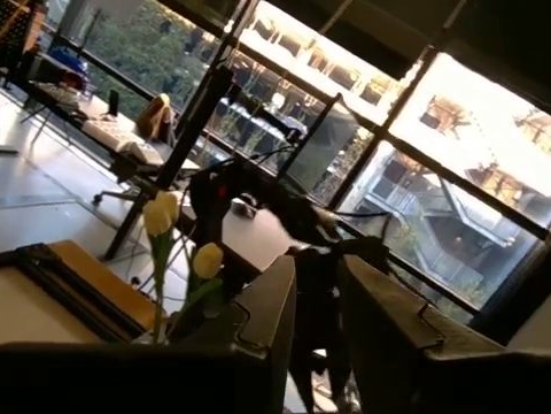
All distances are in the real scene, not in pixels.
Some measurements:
Input: Can you measure the spot at (445,192) to the spot at (10,56)? Use a full sentence.
Output: The straight-line distance between the spot at (445,192) and the spot at (10,56) is 3.14 m.
Input: Give the depth of the spot at (511,158) relative to the camera. Use a full sentence.
Output: Along the camera's viewing axis, the spot at (511,158) is 2.98 m out.
Input: Verify: the spot at (445,192) has smaller depth from the camera than the spot at (5,258).
Output: no
Input: How far back from the lens is the spot at (10,56)? Use a full sentence.
Output: From where the picture was taken, the spot at (10,56) is about 1.88 m away.
